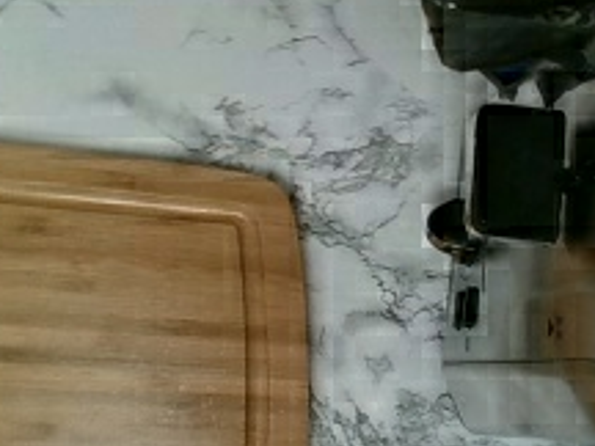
The estimated depth of the surface at [39, 119] from the camera is 15.0 inches.
The picture puts the surface at [458, 295] at a depth of 13.1 inches.
The estimated depth of the surface at [174, 378] from the camera is 13.8 inches.
